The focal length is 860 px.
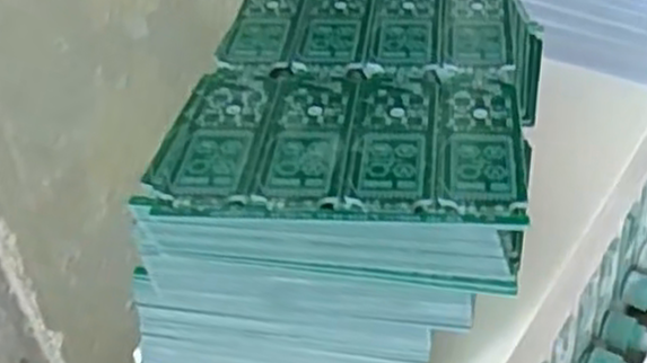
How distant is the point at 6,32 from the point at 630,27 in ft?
1.304

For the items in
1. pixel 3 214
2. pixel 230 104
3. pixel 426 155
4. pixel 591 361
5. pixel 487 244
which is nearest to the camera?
pixel 487 244

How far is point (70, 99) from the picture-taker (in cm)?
64.6

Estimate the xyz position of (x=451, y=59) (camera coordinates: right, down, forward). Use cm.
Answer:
(5.1, -4.8, 33.7)

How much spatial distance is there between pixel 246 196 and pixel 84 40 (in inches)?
15.75

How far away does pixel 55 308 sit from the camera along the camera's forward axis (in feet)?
2.304

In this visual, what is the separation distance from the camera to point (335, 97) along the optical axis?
32.2 centimetres

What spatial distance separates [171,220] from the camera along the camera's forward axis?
11.02 inches

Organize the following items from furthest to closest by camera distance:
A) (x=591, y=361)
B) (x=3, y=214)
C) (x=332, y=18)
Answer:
(x=3, y=214), (x=591, y=361), (x=332, y=18)

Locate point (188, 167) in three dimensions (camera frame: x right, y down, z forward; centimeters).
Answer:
(-4.5, -0.5, 29.4)

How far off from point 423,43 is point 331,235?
11.0cm

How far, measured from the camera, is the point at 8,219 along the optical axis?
24.95 inches

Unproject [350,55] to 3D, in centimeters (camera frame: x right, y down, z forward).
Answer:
(1.1, -5.1, 34.6)

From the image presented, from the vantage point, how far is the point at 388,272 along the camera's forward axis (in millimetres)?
291

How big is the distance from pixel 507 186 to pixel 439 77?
0.227ft

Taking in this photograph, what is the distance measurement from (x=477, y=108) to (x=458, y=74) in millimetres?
24

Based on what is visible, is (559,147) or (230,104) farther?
(559,147)

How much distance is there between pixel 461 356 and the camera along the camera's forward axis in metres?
0.379

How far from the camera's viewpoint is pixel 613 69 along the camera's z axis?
529 millimetres

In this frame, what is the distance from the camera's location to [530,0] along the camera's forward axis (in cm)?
54.8

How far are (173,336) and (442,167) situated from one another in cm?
14.7

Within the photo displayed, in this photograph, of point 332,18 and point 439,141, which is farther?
point 332,18

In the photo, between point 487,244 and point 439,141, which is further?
point 439,141
